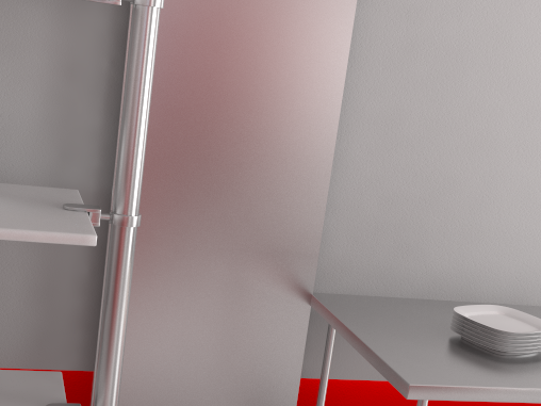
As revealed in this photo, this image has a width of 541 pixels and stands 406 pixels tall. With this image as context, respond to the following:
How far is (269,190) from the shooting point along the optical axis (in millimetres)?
2604

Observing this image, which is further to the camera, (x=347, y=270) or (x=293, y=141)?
(x=347, y=270)

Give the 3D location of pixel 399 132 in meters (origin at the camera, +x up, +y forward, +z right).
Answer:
(0.20, 2.75, 0.37)

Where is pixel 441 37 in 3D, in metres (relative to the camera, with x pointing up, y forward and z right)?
(0.47, 2.73, 0.49)

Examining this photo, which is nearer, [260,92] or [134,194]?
[134,194]

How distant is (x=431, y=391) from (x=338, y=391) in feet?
3.83

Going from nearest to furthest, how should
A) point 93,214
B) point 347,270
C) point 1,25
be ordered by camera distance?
point 93,214
point 1,25
point 347,270

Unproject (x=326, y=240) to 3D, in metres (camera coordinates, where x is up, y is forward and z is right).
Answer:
(-0.11, 2.75, 0.16)

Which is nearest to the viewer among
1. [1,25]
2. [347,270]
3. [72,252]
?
[1,25]

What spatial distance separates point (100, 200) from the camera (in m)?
2.55

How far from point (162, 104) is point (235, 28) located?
0.91 feet

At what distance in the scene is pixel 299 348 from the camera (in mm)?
2722

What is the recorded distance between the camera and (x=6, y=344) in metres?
2.56

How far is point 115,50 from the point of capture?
2.49 meters

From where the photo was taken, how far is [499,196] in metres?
2.88

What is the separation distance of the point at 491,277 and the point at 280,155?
2.69 feet

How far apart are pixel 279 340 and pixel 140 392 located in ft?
1.39

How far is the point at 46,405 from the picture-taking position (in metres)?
2.31

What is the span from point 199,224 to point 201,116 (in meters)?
0.29

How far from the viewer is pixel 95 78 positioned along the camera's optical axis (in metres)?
2.49

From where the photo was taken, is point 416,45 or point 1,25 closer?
point 1,25

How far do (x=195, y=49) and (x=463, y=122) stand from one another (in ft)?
2.76

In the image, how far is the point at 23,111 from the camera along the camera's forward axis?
8.06 feet
